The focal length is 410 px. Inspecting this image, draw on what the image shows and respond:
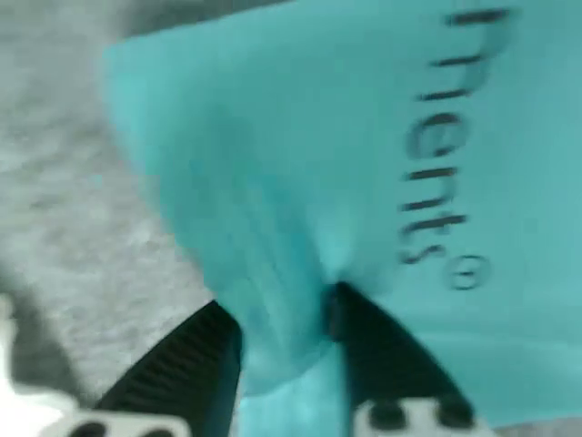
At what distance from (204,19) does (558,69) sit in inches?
2.93

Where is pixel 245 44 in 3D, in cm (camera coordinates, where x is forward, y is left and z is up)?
(7.7, 0.8, 3.3)

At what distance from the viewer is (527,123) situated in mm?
91

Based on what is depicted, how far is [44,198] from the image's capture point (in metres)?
0.092

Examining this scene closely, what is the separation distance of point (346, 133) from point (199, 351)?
6.1 centimetres

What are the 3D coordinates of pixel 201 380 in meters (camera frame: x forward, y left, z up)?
(0.089, 0.019, -0.035)

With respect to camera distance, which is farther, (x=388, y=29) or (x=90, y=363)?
(x=90, y=363)

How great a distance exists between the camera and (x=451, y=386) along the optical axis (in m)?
0.085

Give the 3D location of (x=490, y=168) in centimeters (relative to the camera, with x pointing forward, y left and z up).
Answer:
(9.8, -4.8, 1.2)

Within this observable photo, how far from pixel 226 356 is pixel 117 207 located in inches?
1.69

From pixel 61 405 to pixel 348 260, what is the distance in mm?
95

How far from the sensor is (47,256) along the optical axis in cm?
10.0

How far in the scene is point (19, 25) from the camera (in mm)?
73

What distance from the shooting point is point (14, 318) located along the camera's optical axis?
10.9 centimetres

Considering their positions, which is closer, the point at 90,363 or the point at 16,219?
the point at 16,219

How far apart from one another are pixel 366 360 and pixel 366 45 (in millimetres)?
67

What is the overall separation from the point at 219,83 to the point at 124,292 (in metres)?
0.061

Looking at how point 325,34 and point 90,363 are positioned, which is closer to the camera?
point 325,34

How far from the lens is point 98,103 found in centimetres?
8.2

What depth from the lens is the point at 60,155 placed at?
8.7cm

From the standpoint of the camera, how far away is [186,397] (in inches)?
3.32
